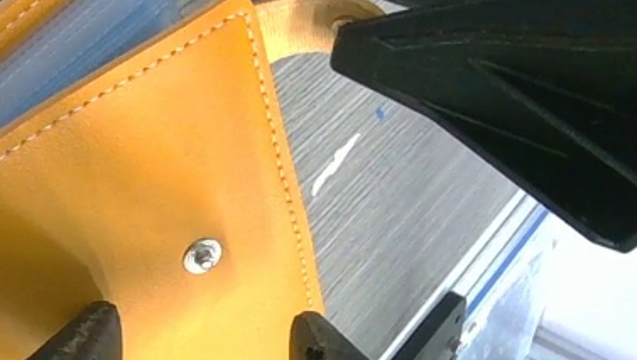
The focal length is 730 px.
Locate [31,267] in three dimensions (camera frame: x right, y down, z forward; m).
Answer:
(-0.052, 0.016, 0.126)

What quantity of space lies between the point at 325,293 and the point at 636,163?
15.3 centimetres

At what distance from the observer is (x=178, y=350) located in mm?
160

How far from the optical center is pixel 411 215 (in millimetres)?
332

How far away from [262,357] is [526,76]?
88 millimetres

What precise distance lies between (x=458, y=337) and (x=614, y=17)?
0.338 m

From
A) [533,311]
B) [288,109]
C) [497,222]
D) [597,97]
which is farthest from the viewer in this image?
[533,311]

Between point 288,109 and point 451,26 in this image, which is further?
point 288,109

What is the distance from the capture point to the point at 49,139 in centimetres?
11.6

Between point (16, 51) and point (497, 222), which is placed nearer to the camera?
point (16, 51)

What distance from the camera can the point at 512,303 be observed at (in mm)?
559

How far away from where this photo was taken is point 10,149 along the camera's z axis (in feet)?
0.367

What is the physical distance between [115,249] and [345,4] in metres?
0.084

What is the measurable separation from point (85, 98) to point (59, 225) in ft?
0.079

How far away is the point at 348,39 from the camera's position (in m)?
0.174

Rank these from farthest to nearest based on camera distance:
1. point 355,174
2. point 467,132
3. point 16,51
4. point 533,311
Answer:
point 533,311 > point 355,174 > point 467,132 > point 16,51

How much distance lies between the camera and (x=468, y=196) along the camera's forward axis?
392mm

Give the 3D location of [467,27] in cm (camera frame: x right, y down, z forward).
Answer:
(2.9, -3.1, 15.7)

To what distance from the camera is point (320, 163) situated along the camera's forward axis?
0.803 feet

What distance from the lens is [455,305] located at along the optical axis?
1.377 feet

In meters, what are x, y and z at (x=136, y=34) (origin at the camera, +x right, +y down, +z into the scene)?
(-0.034, -0.027, 0.135)

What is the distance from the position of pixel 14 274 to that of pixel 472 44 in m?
0.101

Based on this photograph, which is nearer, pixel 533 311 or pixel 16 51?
pixel 16 51
